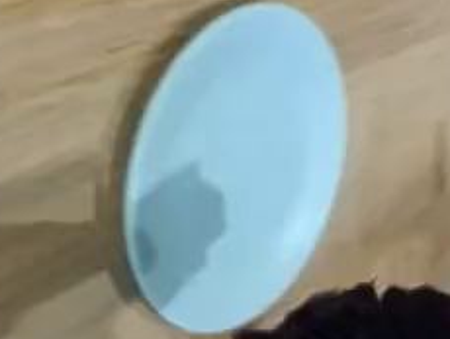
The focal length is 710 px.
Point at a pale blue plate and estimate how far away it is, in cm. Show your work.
Pixel: (241, 138)
Opposite edges: (194, 332), (275, 5)
Size in the image = sqrt((275 - 194)**2 + (332 - 5)**2) = 337 px
Physical size ~ 11.3 cm
Depth = focal length * physical size / size in the image = 710 * 11.3 / 337 = 23.8 cm
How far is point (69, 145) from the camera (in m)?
0.196
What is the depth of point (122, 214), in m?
0.218
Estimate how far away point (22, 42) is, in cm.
17.6
